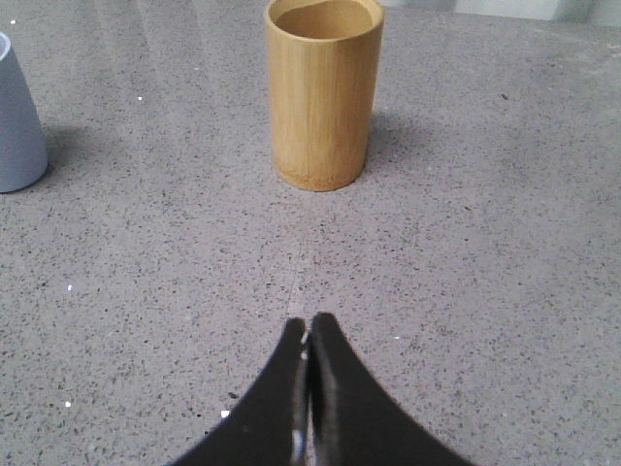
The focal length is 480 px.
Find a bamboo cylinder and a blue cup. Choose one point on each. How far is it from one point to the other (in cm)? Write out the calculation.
Bamboo cylinder: pixel (323, 92), depth ≈ 32.4 cm
Blue cup: pixel (16, 117), depth ≈ 34.7 cm
Difference in the image plane ≈ 22.0 cm
Depth difference = 34.7 - 32.4 = 2.3 cm
Straight-line distance = √(difference in the image plane² + depth difference²) = √(22.0² + 2.3²) = 22.1 cm
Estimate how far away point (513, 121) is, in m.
0.46
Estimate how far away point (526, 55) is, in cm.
54.7
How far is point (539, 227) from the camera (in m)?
0.37
